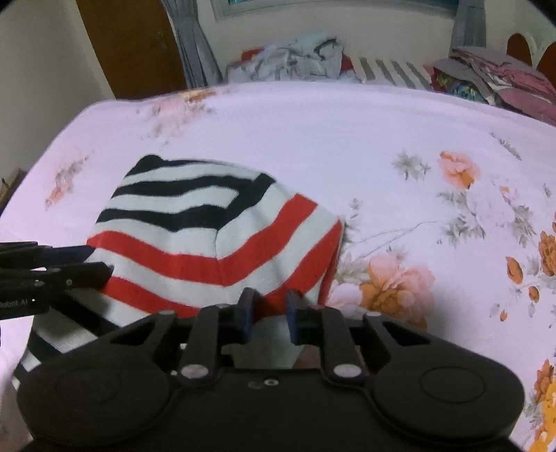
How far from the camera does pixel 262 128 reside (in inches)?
12.57

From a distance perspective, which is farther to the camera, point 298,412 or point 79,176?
point 79,176

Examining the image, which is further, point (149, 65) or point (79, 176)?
point (149, 65)

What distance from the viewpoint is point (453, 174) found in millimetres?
226

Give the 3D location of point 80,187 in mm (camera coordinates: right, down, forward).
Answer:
(-309, -77, 324)

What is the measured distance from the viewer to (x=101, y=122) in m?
0.454

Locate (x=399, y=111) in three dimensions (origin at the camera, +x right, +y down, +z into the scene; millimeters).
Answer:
(179, -178, 306)

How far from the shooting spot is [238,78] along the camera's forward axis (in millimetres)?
1018

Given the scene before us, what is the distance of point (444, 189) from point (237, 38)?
1791 millimetres

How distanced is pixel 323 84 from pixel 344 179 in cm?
25.1

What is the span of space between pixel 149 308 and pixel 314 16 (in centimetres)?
179.9

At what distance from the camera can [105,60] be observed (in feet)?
5.001

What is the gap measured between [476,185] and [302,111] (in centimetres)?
24.5

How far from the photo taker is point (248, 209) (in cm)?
18.8

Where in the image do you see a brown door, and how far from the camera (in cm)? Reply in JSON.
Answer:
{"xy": [129, 45], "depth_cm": 141.8}

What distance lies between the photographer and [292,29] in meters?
1.271

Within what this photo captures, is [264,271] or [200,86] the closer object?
[264,271]

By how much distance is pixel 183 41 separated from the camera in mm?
1309
